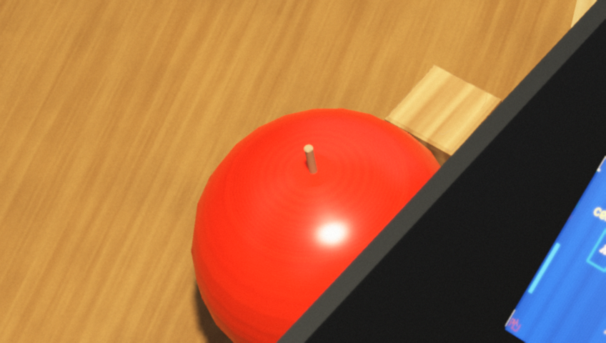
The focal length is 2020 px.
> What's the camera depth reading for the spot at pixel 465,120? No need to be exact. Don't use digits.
twenty-five inches
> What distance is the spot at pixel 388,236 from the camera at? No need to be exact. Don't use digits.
nineteen inches
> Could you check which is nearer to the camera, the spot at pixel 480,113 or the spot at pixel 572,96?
the spot at pixel 572,96
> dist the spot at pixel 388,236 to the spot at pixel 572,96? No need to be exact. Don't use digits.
three inches
